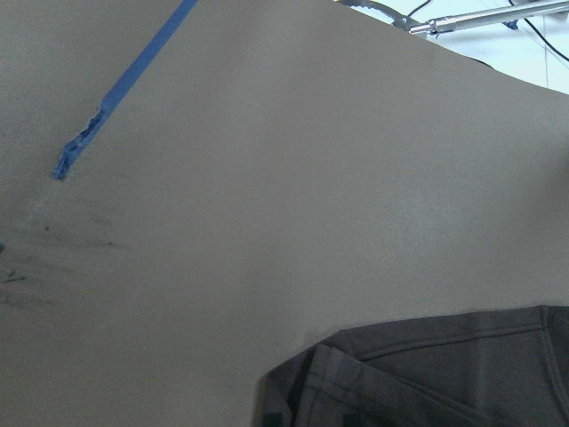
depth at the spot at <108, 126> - 255 mm
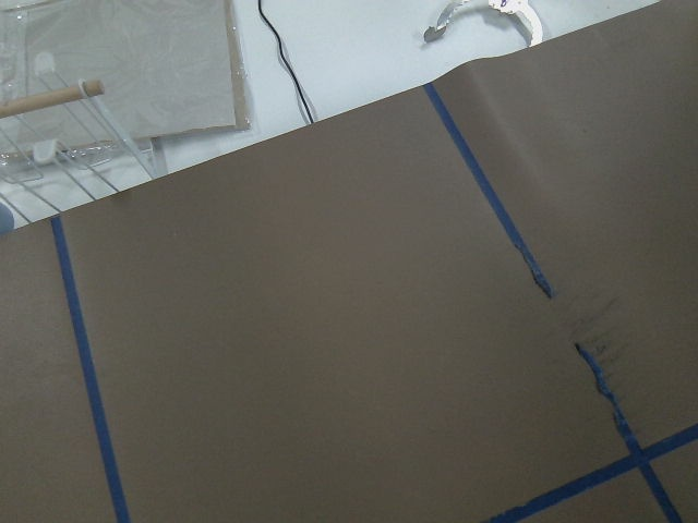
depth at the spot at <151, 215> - 497 mm
